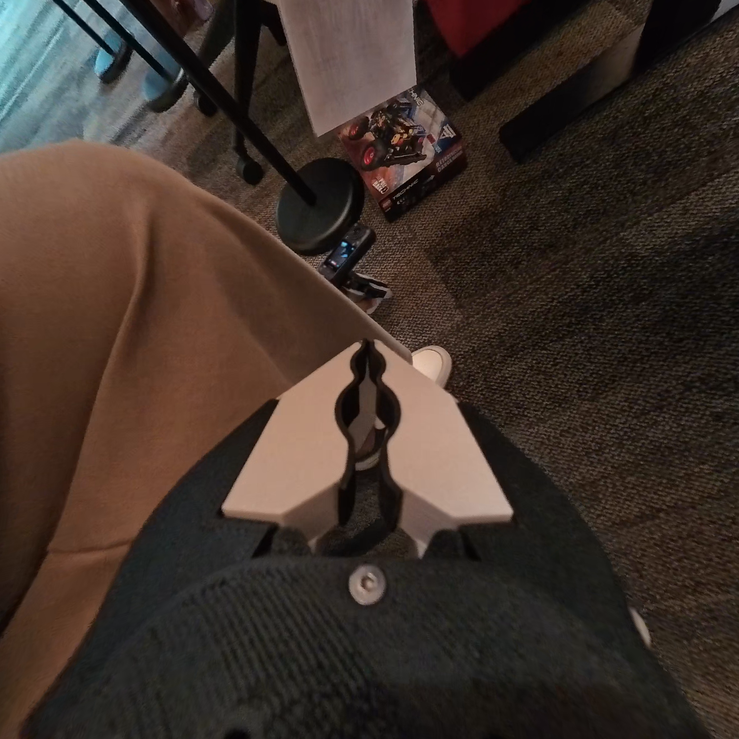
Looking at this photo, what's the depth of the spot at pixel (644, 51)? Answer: It's 519 mm away.
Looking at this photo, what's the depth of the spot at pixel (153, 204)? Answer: It's 150 mm away.
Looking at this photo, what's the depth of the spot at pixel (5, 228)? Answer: It's 122 mm away.
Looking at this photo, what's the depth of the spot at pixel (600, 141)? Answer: It's 552 mm away.
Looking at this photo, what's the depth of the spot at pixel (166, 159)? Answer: It's 1099 mm away.
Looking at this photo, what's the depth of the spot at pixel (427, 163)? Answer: It's 602 mm away.
